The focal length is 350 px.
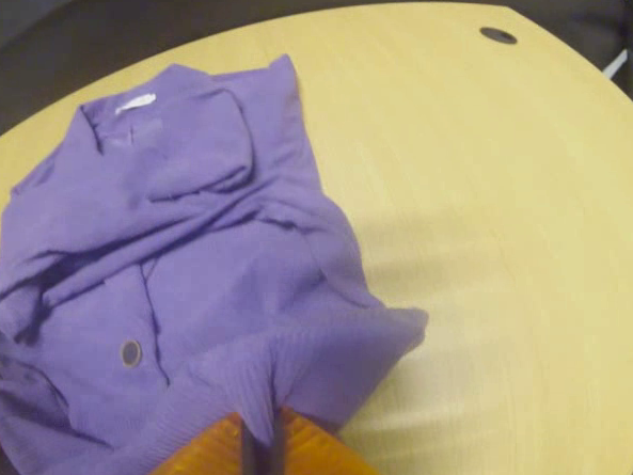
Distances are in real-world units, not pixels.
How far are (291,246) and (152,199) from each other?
0.389ft

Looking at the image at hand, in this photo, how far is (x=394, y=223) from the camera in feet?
0.80

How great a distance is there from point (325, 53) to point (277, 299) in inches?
13.13

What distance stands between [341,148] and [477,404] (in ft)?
0.79

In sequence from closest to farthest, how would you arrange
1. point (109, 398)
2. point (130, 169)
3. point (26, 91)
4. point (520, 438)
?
point (520, 438) < point (109, 398) < point (130, 169) < point (26, 91)

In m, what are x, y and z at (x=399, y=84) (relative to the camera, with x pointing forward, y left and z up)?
(0.316, -0.091, 0.177)

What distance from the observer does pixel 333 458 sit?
0.09 meters

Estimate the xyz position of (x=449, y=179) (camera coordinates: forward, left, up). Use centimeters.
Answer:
(25.5, -10.6, 5.2)

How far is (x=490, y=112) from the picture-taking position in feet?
0.94

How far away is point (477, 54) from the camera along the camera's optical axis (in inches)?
13.27

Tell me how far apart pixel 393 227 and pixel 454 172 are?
78 millimetres

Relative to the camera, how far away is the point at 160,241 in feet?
0.77

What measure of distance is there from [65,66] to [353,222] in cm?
55.3

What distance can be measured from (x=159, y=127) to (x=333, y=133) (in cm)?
18.4

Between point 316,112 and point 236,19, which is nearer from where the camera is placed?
point 316,112

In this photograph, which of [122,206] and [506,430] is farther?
[122,206]

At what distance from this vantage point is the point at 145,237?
236 millimetres

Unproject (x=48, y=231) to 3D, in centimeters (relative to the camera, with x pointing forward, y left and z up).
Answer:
(23.2, 23.0, 1.1)

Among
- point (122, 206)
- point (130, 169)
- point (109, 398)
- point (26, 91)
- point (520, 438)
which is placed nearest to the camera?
point (520, 438)

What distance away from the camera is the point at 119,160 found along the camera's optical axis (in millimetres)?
308

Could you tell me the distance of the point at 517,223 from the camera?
9.06 inches

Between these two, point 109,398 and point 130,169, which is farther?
point 130,169

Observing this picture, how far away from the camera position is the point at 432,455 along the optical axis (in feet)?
0.53
